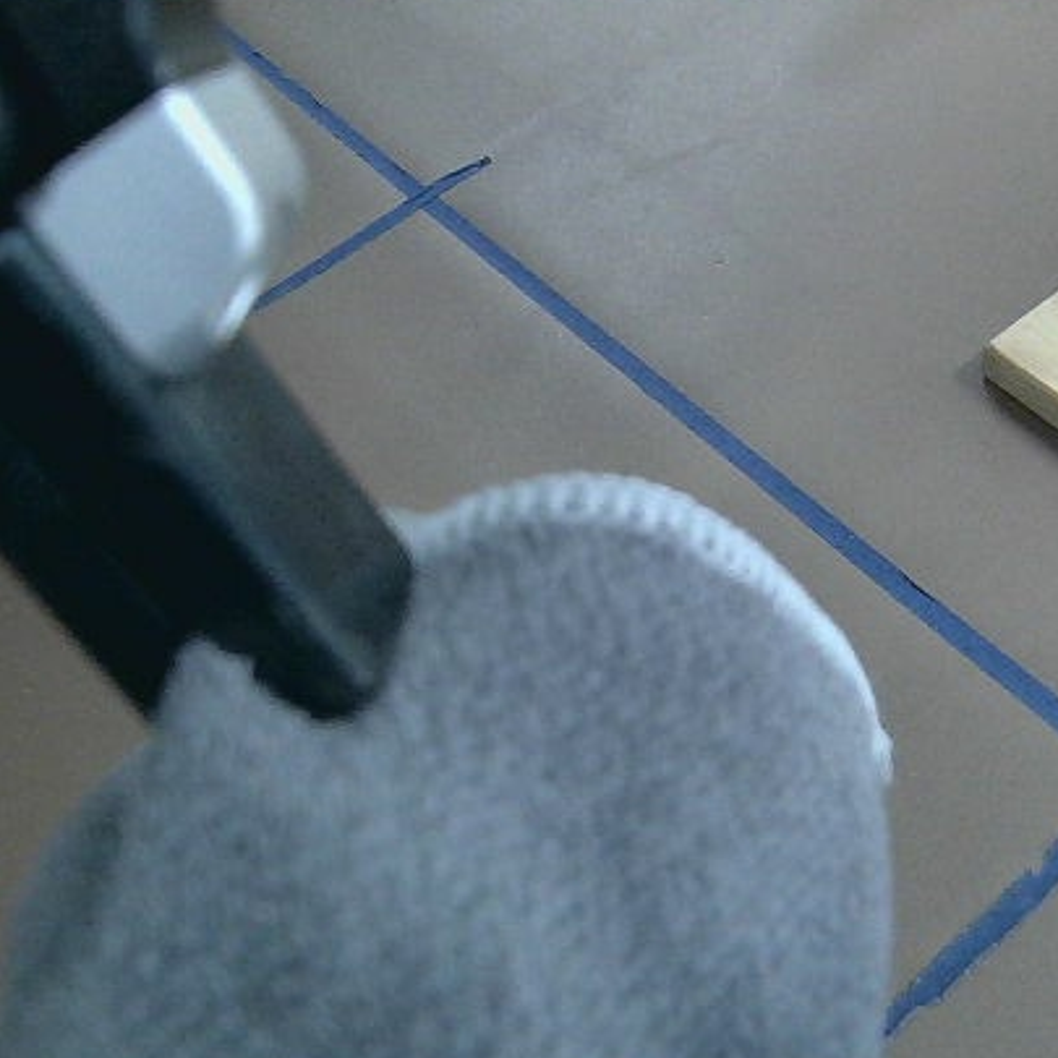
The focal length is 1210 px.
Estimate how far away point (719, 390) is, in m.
0.485
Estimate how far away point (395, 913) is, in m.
0.094
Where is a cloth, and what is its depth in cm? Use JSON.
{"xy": [521, 939], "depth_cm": 9.6}
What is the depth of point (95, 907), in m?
0.100
